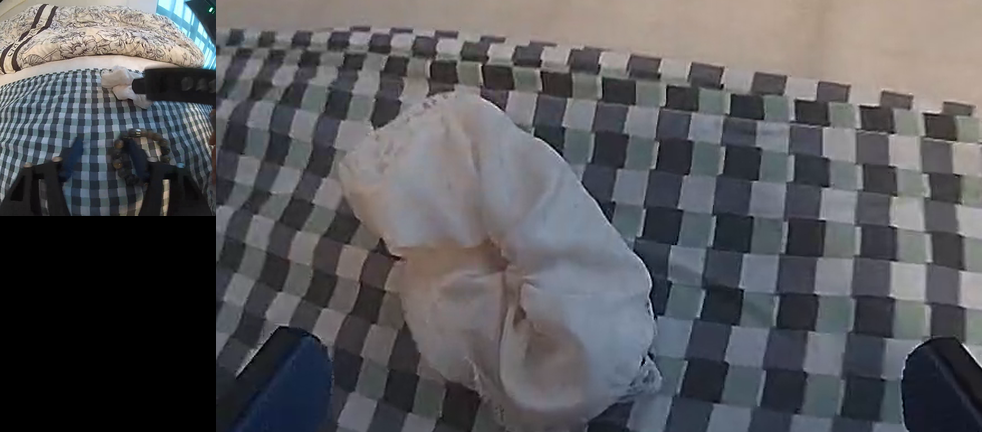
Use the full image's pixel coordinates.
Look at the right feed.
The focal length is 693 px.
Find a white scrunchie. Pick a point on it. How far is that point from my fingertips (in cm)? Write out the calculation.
Where the fingertips would meet: at (624, 329), depth ≈ 12.9 cm
White scrunchie: at (510, 260), depth ≈ 15.3 cm
Ahead = object depth − fingertip depth = 15.3 − 12.9 = 2.4 cm
Right of the fingertips ≈ -2.6 cm
Down from the fingertips ≈ -0.9 cm
Distance = √(ahead² + right² + down²) = √(2.4² + (-2.6)² + (-0.9)²) = 3.7 cm
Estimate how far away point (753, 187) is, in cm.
18.2
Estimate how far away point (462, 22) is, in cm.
24.5
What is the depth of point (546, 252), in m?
0.153
